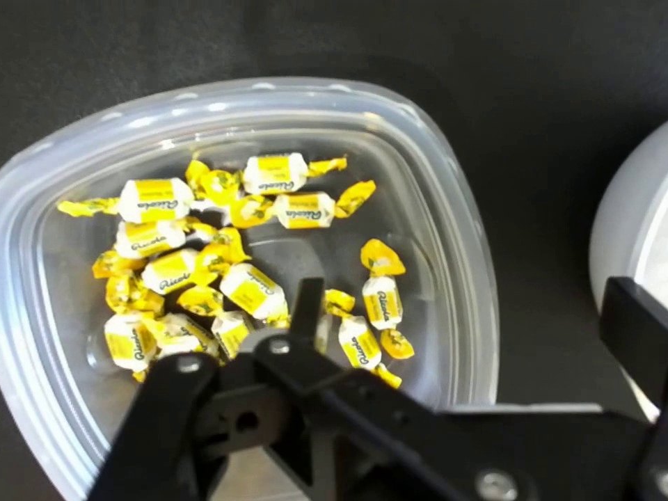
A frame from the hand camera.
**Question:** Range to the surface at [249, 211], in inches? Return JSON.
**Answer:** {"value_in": 8.6}

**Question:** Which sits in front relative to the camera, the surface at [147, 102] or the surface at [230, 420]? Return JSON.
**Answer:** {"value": "surface at [230, 420]"}

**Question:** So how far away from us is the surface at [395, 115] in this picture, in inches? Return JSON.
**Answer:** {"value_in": 7.1}

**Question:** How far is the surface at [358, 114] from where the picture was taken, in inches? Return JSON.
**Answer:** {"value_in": 7.1}

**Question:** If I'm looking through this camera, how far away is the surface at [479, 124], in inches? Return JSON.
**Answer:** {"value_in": 8.6}

